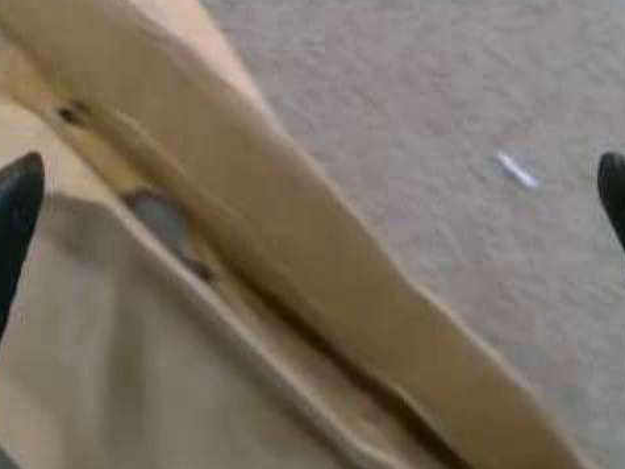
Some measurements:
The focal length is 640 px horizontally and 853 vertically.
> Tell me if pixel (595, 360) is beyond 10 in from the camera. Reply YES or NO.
NO
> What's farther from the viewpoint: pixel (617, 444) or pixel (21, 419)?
pixel (617, 444)
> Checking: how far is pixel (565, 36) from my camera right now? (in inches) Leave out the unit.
10.0
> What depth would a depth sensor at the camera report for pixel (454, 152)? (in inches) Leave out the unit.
8.5
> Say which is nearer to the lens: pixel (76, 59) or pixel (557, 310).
pixel (76, 59)
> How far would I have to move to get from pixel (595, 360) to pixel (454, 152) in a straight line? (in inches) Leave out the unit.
2.5
